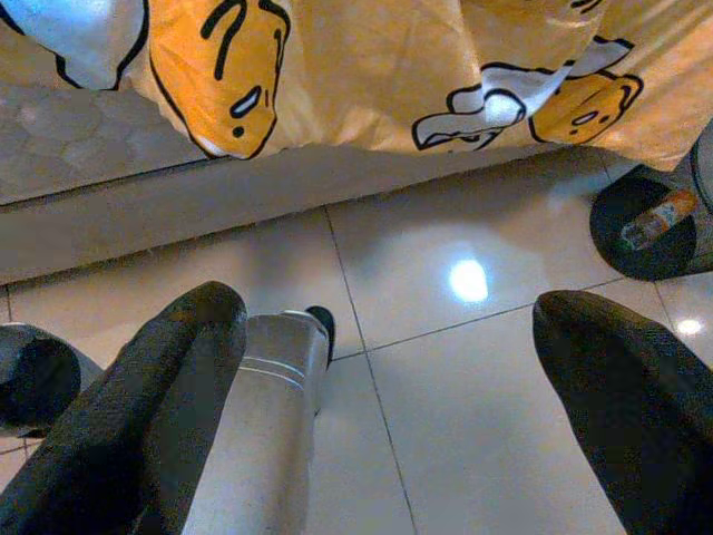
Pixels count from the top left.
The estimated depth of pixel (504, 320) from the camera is 75 cm.
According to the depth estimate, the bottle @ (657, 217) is 70 cm from the camera.
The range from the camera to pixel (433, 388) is 72 cm.
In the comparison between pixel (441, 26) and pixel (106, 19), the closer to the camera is pixel (106, 19).
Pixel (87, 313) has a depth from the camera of 70 cm.
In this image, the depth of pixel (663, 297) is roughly 79 cm.
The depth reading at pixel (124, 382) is 6 cm.
